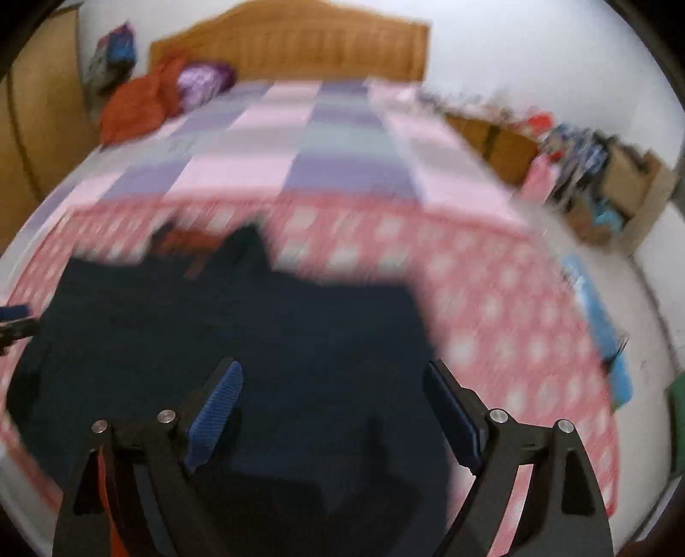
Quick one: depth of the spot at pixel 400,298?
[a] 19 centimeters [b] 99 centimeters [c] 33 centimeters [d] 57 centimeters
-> c
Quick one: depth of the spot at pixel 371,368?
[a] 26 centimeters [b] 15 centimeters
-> a
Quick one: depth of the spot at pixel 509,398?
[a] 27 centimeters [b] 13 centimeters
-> a
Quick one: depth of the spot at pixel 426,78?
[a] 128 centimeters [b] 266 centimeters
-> a
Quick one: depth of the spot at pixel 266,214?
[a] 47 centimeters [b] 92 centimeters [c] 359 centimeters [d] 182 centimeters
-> a
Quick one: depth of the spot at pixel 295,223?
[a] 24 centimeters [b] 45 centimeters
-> b
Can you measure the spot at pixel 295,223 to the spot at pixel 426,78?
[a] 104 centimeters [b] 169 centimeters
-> b
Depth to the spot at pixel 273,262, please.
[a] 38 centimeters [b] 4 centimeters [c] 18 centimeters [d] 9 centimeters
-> a
